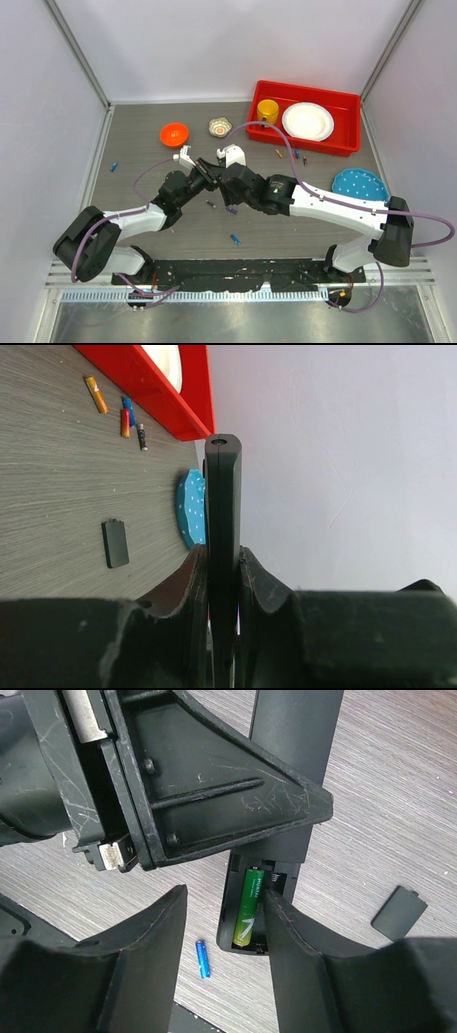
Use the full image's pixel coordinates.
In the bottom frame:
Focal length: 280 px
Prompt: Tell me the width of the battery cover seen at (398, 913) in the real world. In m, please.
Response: I'd say 0.040 m.

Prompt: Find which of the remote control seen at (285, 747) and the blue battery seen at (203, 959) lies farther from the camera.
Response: The blue battery lies farther out.

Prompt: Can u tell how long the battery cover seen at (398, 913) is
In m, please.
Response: Around 0.060 m long.

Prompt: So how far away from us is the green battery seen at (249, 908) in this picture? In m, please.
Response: Looks like 0.143 m.

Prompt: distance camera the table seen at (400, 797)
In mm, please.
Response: Depth: 313 mm.

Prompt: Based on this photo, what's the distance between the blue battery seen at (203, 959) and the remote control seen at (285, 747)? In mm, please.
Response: They're about 259 mm apart.

